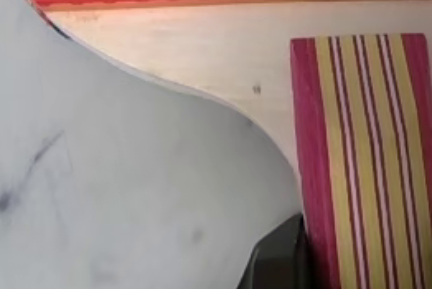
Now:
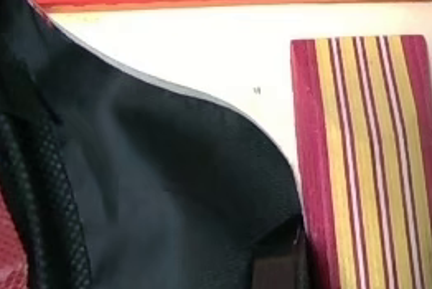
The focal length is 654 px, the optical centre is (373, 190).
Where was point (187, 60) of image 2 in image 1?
moved
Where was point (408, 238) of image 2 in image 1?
moved
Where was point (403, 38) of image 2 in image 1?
moved
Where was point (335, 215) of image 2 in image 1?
moved
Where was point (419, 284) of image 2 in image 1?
moved
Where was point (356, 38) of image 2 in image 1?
moved
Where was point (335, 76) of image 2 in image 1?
moved
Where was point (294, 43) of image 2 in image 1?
moved
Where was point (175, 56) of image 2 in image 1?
moved
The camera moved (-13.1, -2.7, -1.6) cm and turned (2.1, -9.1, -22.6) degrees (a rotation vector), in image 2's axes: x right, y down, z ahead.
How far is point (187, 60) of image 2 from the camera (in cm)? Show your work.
Match in image 1: it moved, so can't triangulate
Depth ~ 11.9 cm
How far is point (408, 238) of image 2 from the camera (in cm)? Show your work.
Match in image 1: it moved, so can't triangulate
Depth ~ 11.5 cm
